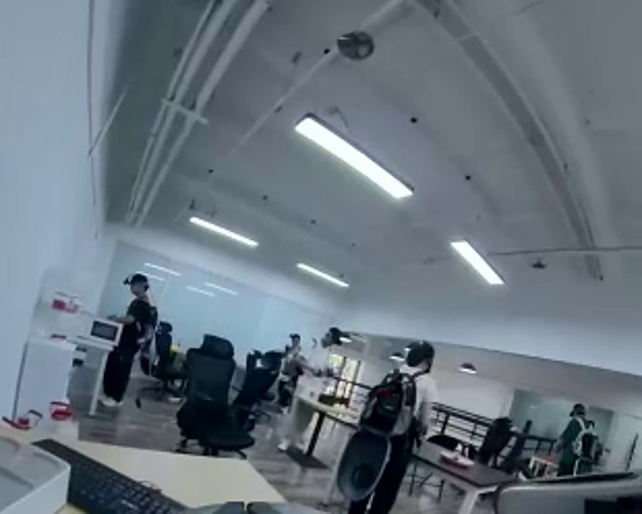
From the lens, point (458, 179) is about 12.1 ft away.
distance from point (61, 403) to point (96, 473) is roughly 4.2 ft
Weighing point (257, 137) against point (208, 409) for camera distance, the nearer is point (208, 409).
